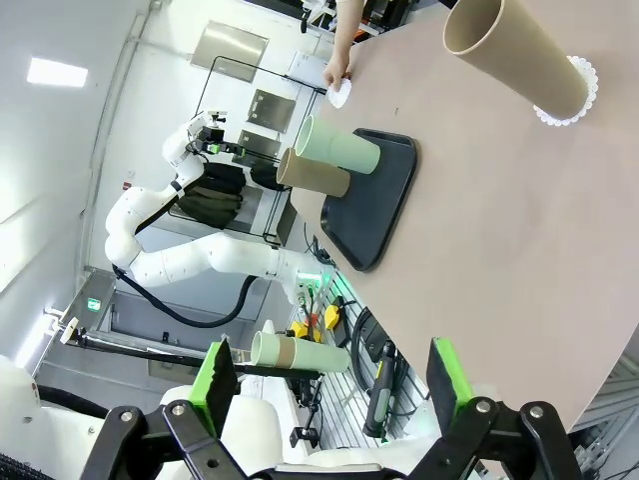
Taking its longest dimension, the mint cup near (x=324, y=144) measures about 174 millimeters.
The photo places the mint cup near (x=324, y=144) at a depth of 669 millimeters.
